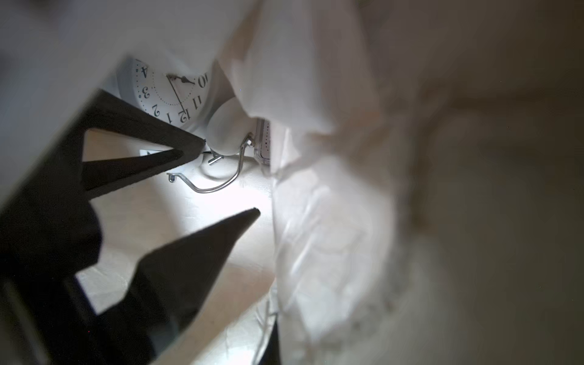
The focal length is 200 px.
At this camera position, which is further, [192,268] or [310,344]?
[310,344]

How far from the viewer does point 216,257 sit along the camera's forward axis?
7.1 cm

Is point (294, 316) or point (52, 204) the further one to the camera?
point (294, 316)

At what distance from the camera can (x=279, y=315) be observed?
7.7 centimetres

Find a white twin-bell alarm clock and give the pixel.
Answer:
(171, 91)

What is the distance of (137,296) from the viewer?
0.204 feet

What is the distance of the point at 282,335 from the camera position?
0.066 metres

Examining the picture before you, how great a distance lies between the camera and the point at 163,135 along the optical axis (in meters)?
0.116

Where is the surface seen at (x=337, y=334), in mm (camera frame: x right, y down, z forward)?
(31, 102, 145)

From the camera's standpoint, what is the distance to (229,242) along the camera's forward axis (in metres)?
0.080

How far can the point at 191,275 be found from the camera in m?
0.064

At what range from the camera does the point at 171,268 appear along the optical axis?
64 millimetres

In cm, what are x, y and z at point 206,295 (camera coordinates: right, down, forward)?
(-2.7, 3.4, 6.4)

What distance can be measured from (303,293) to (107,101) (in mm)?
149

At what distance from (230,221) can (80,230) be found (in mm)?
48

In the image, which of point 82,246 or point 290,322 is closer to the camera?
point 82,246

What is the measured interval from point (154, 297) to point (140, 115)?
0.079 metres
